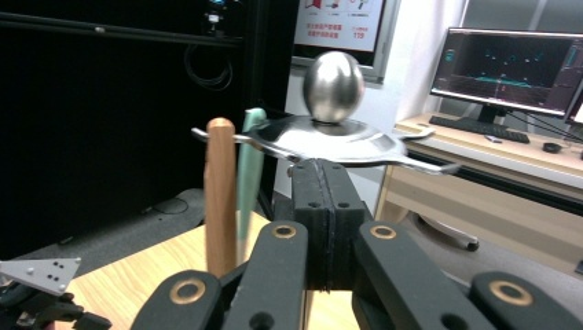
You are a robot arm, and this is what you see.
how much farther is the point at <429, 187> compared to the point at <58, 112>
I need it in centimeters. Number only.
27.2
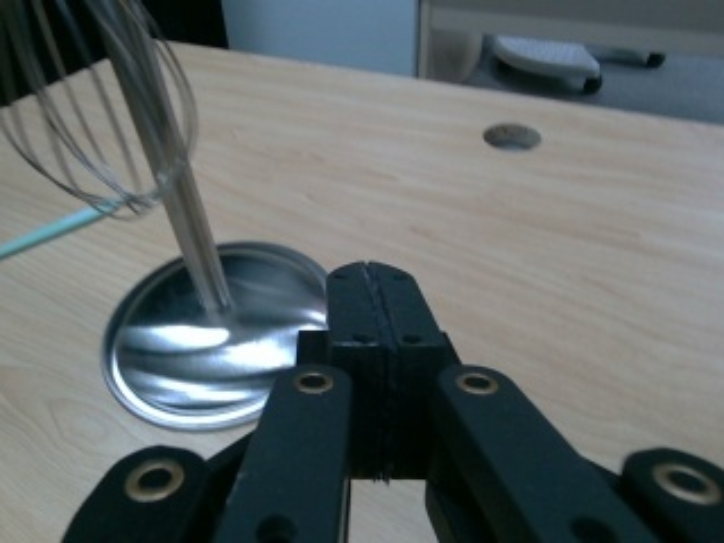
how much farther is the point at <668, 211> compared to the point at <661, 281>
I need it in centimeters. Number only.
4.9
